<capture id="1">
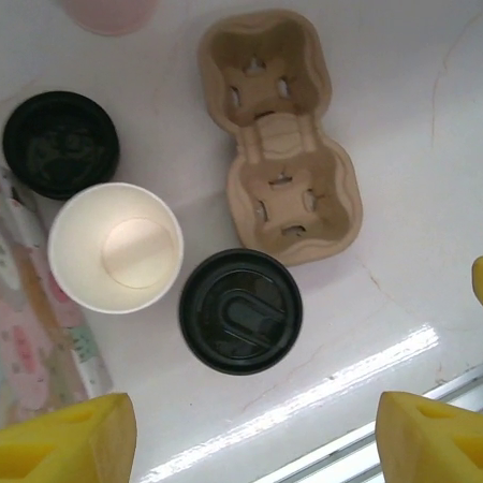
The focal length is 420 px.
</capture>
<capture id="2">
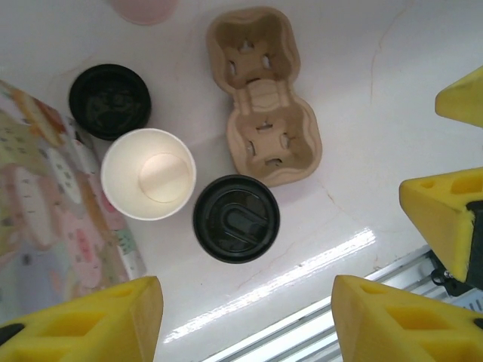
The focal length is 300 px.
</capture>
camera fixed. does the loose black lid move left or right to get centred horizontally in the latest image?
right
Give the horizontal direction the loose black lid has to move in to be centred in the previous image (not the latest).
right
